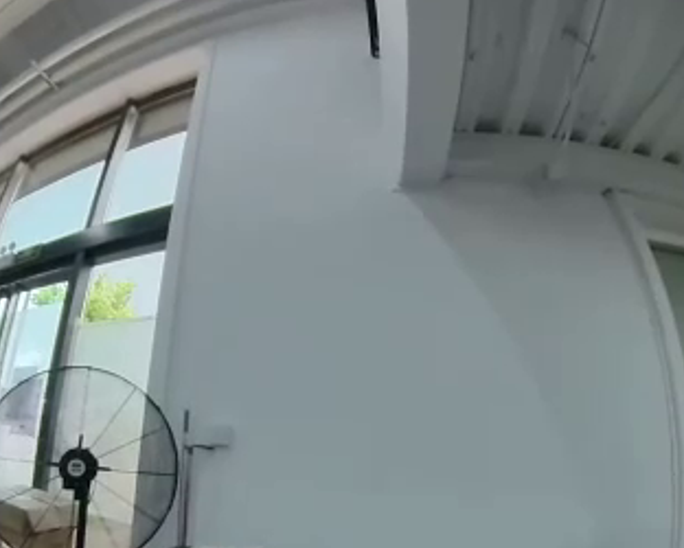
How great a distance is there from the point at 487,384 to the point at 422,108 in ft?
3.46

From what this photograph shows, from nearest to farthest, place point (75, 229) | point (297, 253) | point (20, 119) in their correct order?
1. point (297, 253)
2. point (75, 229)
3. point (20, 119)

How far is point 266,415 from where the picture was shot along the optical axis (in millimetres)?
1138

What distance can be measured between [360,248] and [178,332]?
0.86m

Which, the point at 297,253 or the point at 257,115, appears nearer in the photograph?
the point at 297,253

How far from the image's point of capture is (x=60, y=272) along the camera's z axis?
1.80 meters

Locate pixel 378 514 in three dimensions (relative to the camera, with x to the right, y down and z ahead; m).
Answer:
(0.183, 0.788, 0.989)

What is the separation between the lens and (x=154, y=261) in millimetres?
1839

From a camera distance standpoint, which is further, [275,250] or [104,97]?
[104,97]

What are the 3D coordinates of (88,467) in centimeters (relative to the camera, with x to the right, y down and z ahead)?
(-80.6, 60.9, 74.0)

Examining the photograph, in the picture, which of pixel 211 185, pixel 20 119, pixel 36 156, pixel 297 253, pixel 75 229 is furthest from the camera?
pixel 36 156

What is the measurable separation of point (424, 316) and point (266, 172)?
1.05 metres

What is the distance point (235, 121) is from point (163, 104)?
1.36m

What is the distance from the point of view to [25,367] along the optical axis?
1448 millimetres

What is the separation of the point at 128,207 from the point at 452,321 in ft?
6.97

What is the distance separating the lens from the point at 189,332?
1.30 meters

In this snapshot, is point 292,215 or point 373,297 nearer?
point 373,297

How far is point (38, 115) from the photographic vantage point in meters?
2.42

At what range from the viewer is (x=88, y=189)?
7.385 feet

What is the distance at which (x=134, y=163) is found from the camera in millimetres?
2349

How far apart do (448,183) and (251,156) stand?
39.09 inches

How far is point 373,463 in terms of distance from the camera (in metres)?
1.08

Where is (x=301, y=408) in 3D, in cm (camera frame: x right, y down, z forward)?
(-12.8, 48.3, 115.9)
